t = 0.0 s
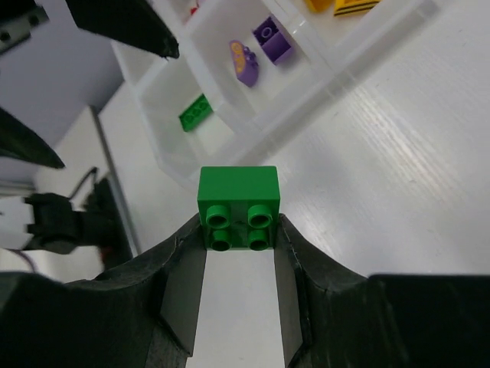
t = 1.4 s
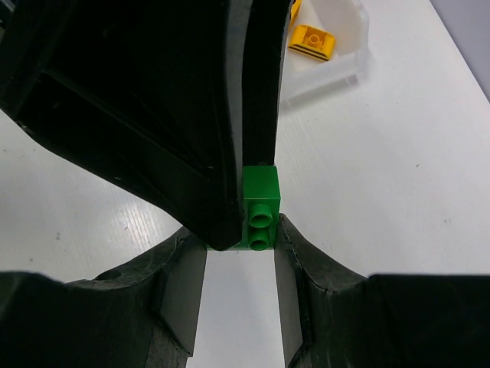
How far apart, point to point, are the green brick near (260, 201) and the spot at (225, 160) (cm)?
3.5cm.
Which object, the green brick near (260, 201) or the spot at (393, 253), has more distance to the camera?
The spot at (393, 253).
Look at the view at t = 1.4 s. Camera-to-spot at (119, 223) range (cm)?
37.4cm.
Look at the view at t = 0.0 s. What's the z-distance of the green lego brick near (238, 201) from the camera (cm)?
11.3cm.
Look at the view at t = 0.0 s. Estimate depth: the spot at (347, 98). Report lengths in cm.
35.2cm.
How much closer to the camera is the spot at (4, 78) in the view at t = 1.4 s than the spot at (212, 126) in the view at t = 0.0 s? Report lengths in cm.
39.0cm.
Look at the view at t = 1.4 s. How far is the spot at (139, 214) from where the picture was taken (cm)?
37.7cm.
